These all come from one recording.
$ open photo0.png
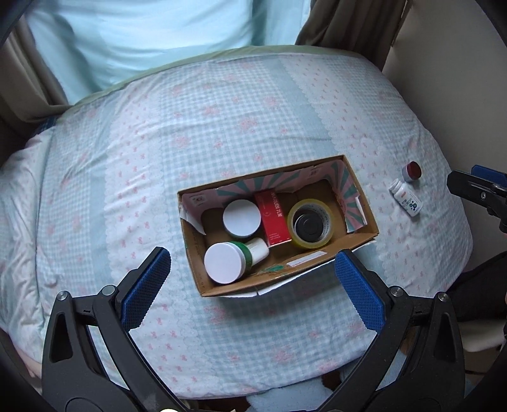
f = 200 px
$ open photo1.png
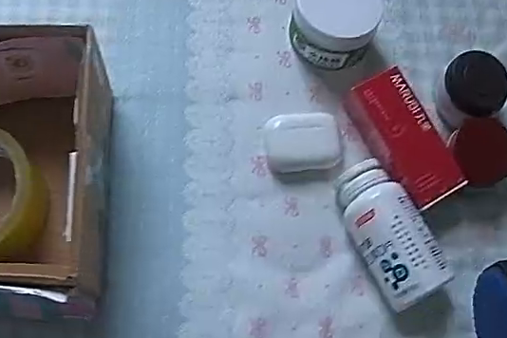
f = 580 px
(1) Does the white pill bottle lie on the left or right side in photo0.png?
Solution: Right.
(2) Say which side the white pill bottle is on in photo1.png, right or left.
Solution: Right.
